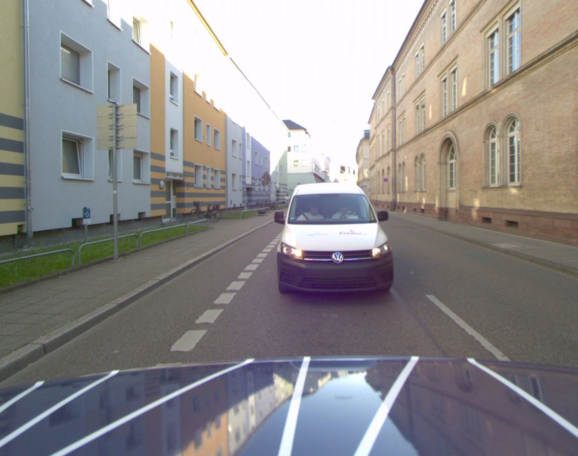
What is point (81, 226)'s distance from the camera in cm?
1023

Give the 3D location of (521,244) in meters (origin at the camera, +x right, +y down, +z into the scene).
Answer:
(7.45, 0.51, 9.88)

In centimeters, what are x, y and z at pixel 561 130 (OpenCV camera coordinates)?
(807, -289, 875)

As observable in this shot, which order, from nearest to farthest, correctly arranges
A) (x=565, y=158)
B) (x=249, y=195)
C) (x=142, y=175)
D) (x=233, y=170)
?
(x=565, y=158)
(x=142, y=175)
(x=233, y=170)
(x=249, y=195)

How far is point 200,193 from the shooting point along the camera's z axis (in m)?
19.3

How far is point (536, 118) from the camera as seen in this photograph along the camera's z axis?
385 inches

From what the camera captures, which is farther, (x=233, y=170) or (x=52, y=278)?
(x=233, y=170)

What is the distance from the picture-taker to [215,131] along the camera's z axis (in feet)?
71.8

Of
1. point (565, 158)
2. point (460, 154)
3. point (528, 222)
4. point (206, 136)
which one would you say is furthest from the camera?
point (206, 136)

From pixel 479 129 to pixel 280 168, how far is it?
33589mm

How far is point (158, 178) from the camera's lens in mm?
14440

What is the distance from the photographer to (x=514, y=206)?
11286 millimetres

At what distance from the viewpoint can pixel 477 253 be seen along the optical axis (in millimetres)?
9503

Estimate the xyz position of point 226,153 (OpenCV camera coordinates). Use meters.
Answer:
(-4.65, -5.73, 24.06)

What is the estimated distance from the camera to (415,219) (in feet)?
66.4

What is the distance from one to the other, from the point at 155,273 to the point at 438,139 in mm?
17971

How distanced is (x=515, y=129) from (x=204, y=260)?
1211 cm

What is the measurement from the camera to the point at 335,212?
661 centimetres

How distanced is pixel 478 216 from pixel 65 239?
15634 millimetres

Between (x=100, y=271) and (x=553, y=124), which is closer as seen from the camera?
(x=100, y=271)

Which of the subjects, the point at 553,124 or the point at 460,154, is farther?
the point at 460,154

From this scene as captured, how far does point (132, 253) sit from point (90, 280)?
7.65ft

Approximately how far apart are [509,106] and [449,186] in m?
7.61
